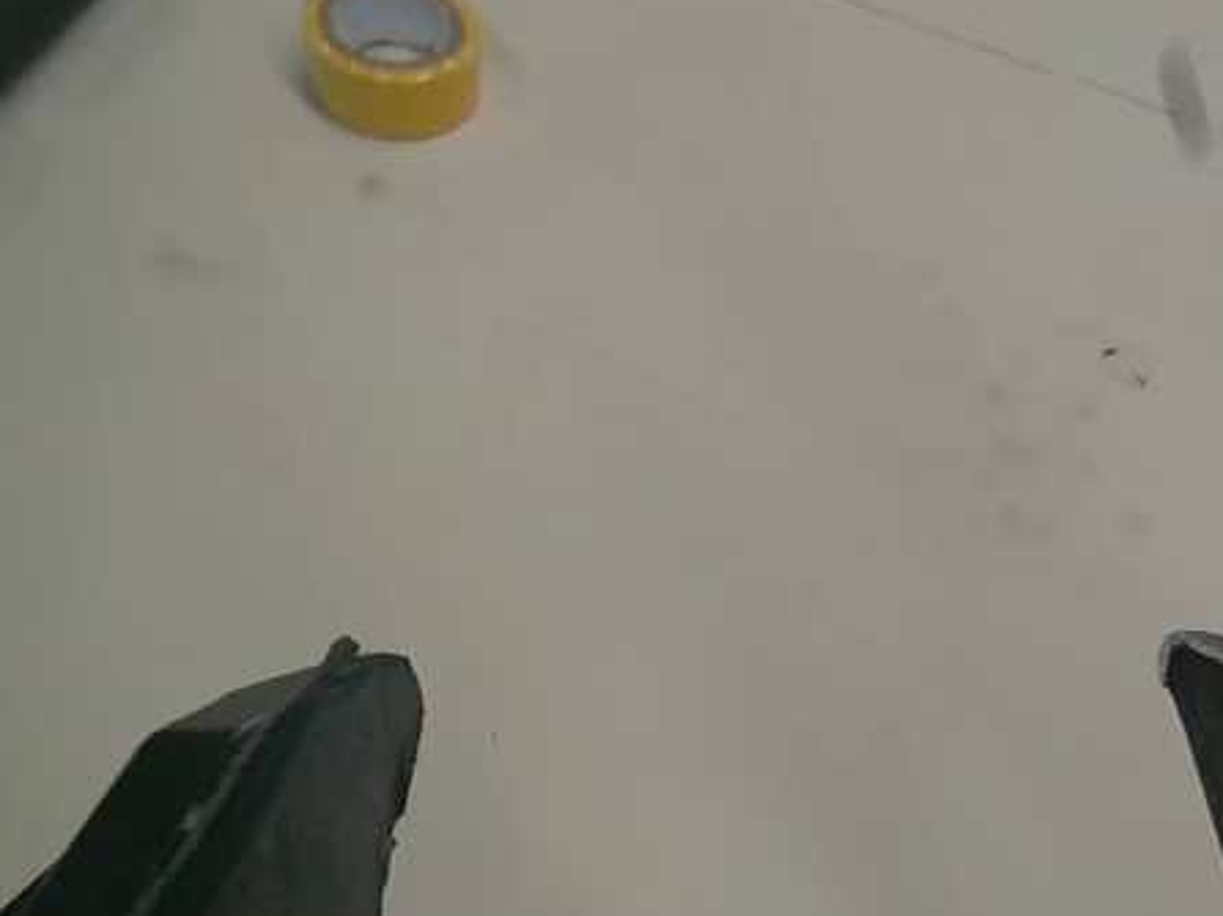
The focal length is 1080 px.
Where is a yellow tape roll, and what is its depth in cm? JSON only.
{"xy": [390, 37], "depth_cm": 29.0}
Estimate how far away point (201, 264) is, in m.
0.26
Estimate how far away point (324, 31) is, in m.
0.28
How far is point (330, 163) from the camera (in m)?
0.28
